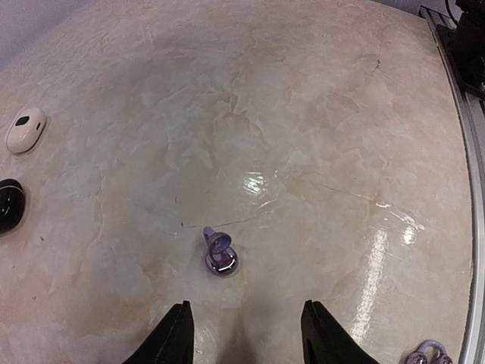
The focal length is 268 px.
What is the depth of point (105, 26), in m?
0.350
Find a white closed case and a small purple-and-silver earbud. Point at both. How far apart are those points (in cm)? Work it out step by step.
White closed case: at (25, 129), depth ~ 19.6 cm
Small purple-and-silver earbud: at (220, 254), depth ~ 14.8 cm
Offset across the image ~ 21.9 cm
Depth offset = 19.6 - 14.8 = 4.8 cm
Straight-line distance = sqrt(offset across the image**2 + depth offset**2) = sqrt(21.9**2 + 4.8**2) = 22.4 cm
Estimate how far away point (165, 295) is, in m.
0.140
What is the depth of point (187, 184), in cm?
17.9
